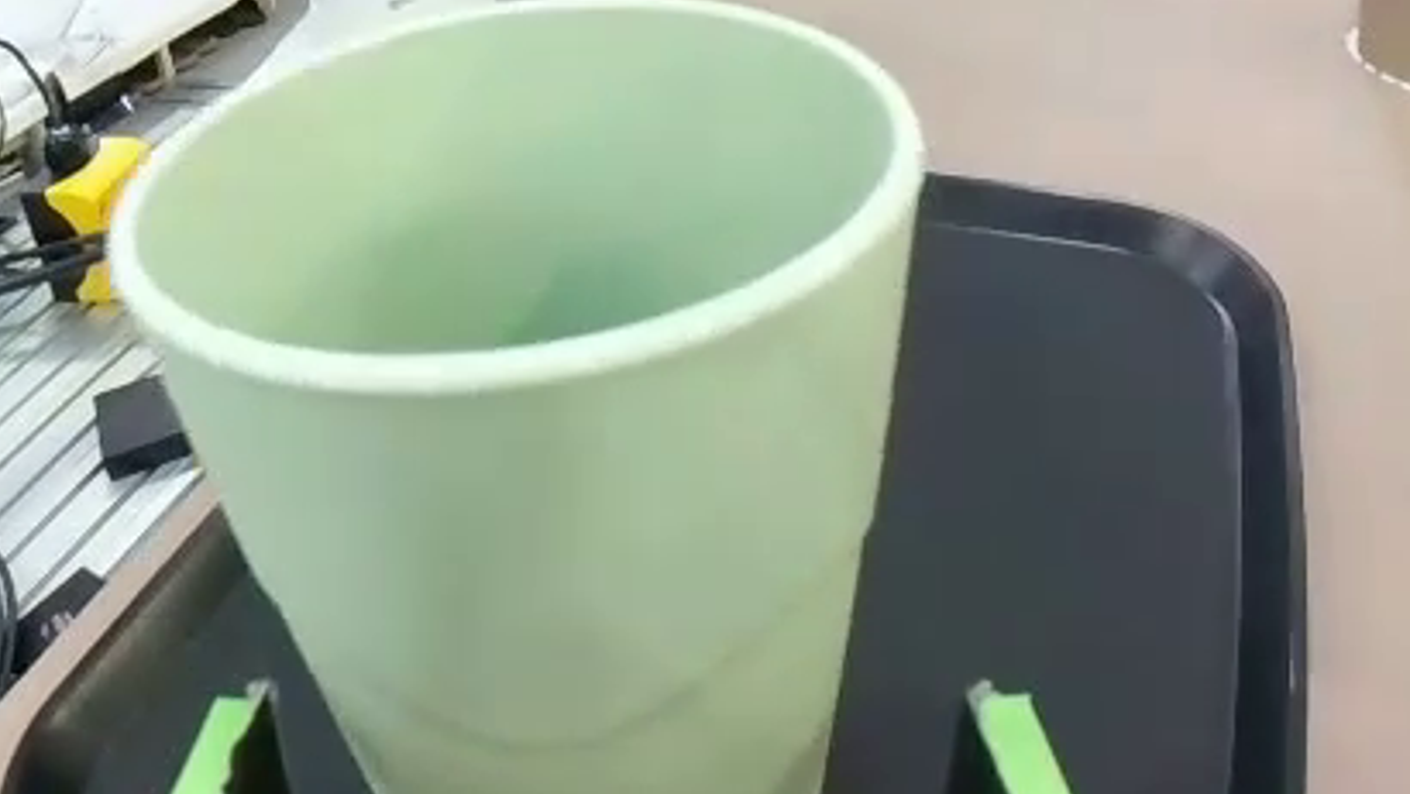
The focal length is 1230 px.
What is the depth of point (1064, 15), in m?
0.557
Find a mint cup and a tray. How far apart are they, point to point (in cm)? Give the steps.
Mint cup: pixel (517, 300), depth: about 18.1 cm
Tray: pixel (1081, 548), depth: about 27.9 cm
Gap in the image plane: about 14.5 cm
Depth gap = 27.9 - 18.1 = 9.8 cm
Total distance = sqrt(gap in the image plane^2 + depth gap^2) = sqrt(14.5^2 + 9.8^2) = 17.5 cm
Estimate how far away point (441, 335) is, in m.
0.179
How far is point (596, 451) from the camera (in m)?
0.100
